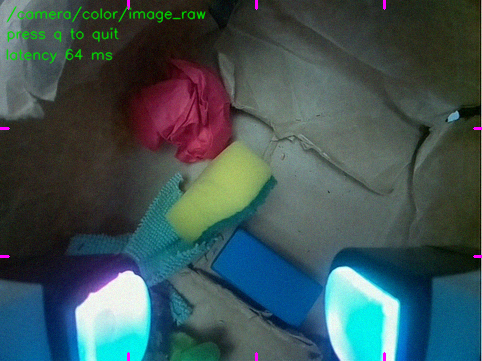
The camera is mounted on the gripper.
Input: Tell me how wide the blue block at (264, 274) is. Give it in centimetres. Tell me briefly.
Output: Best guess: 2.9 cm.
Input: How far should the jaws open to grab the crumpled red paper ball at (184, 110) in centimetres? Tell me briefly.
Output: Just about 5.1 cm.
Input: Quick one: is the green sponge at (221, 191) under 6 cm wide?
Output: yes
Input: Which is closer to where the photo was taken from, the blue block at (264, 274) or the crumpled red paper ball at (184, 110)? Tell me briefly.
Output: The closer one is the crumpled red paper ball.
